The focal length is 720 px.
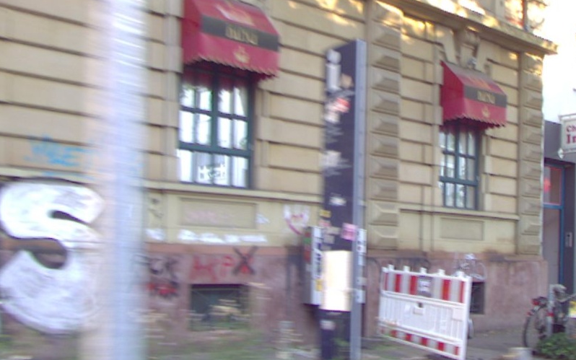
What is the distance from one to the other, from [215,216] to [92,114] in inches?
75.1

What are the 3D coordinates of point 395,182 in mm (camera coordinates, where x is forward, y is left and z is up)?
(10787, -1623, -36)

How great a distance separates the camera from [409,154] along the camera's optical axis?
11283 millimetres

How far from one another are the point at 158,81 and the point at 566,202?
13.6 m

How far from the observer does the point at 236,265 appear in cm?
915

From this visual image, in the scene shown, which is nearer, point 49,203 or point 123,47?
point 123,47

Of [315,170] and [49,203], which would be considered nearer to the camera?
[49,203]

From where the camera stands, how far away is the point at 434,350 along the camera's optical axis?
8.55m

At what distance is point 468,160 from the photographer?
12.3 m

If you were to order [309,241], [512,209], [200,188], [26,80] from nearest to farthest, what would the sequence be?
[26,80], [200,188], [309,241], [512,209]

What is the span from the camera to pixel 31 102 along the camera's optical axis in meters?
7.90

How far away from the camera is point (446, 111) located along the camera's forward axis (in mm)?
11735

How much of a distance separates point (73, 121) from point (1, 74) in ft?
2.76

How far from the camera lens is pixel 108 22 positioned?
2.32 metres

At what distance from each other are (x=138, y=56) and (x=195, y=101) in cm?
691

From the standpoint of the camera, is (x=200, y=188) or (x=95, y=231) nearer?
(x=95, y=231)

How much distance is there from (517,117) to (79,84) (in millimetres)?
8142

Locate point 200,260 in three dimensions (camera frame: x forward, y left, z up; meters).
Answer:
(8.82, 1.07, -0.95)

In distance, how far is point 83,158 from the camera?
8.17 meters

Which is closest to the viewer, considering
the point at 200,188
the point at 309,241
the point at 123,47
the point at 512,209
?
the point at 123,47

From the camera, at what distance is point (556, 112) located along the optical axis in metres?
14.0

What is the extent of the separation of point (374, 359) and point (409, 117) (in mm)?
4321

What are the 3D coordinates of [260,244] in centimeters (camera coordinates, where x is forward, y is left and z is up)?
(938, 35, -82)
